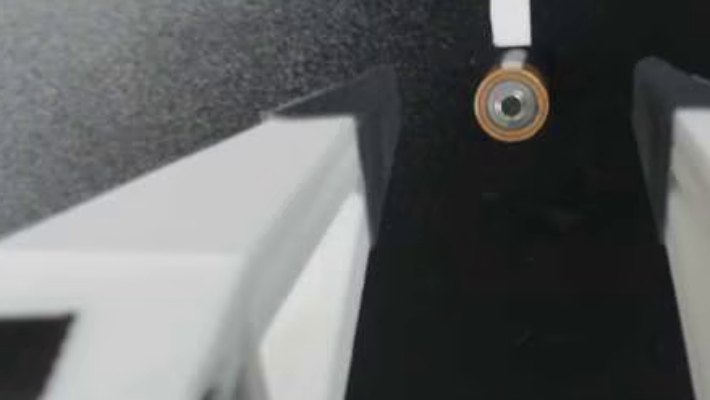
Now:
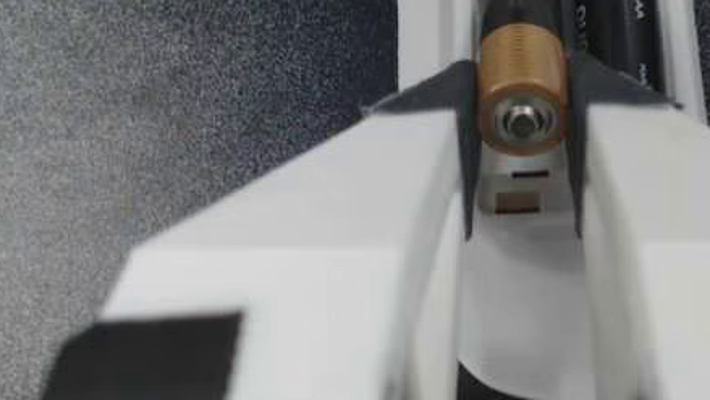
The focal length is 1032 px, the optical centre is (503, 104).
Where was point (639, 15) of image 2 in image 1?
out of view
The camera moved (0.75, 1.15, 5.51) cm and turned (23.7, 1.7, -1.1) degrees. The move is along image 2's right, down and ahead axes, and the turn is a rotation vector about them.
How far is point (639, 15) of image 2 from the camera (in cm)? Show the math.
Same point in image 1: out of view, so can't triangulate
Estimated depth ≈ 17.8 cm
